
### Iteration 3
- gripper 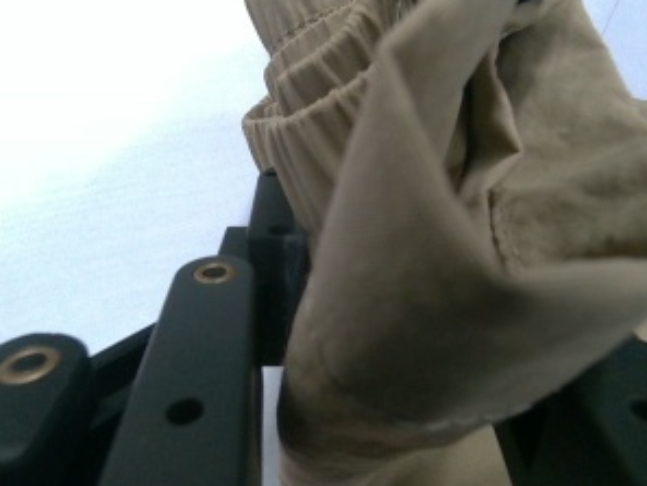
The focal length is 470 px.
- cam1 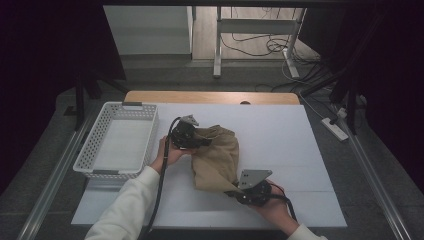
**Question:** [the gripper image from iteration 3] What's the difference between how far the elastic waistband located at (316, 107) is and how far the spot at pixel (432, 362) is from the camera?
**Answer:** 33mm


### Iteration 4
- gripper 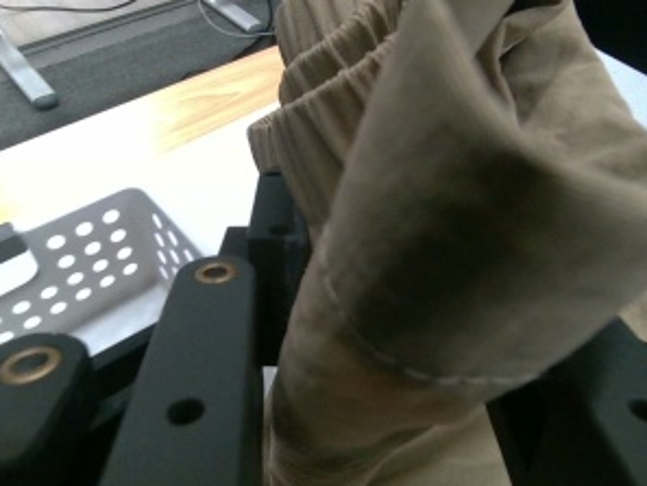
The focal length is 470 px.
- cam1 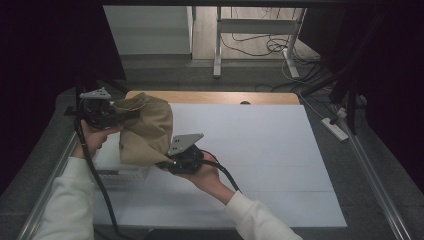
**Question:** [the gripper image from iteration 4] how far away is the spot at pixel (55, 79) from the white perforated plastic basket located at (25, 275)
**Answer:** 1442mm

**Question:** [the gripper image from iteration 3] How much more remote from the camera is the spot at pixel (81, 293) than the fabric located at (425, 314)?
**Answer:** 99mm

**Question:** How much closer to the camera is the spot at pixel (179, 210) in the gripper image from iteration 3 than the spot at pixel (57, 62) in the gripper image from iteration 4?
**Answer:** 1298mm

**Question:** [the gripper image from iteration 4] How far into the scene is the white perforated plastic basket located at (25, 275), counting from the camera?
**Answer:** 242mm

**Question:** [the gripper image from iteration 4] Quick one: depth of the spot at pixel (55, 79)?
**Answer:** 1422mm

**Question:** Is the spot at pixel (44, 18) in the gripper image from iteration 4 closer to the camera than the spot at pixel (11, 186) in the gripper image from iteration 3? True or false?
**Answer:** false

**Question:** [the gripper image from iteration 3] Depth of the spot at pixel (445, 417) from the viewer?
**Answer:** 69mm

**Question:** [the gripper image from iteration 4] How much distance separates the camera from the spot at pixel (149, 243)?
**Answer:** 277mm

